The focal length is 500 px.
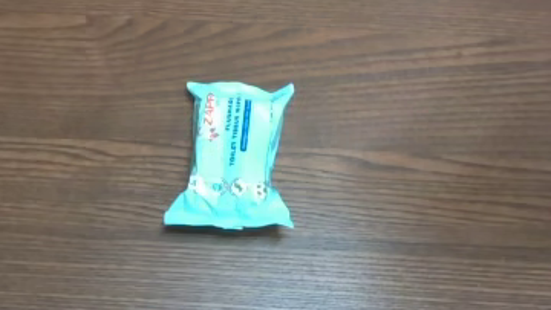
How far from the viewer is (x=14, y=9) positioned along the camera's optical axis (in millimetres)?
425

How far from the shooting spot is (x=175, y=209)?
33.4 centimetres

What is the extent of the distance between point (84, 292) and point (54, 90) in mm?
169

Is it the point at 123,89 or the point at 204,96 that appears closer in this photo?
the point at 204,96

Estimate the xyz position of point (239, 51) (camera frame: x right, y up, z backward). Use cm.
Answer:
(-3.2, 8.8, -42.9)

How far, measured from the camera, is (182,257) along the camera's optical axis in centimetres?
34.1

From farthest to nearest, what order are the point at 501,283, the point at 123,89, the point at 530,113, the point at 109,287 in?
the point at 530,113, the point at 123,89, the point at 501,283, the point at 109,287

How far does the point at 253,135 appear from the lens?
360 mm

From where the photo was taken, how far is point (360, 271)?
0.351 meters

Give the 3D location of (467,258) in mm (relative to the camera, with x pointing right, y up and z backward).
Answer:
(137, -75, -365)

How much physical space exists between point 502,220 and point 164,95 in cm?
27.7

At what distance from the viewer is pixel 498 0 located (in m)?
0.489

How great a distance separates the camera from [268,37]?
1.442 feet

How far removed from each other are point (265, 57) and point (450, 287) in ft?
0.764

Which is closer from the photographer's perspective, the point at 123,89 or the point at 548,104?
the point at 123,89

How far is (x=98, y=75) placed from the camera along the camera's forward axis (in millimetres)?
402

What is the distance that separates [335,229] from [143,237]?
0.139 m

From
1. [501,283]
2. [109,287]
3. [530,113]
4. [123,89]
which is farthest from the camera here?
[530,113]

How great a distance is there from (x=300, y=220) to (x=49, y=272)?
18.0 cm

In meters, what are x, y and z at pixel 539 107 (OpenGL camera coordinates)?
(0.219, 0.039, -0.436)

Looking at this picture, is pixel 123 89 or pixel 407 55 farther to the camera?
pixel 407 55

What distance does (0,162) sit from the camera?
0.357 metres

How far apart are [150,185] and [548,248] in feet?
0.972
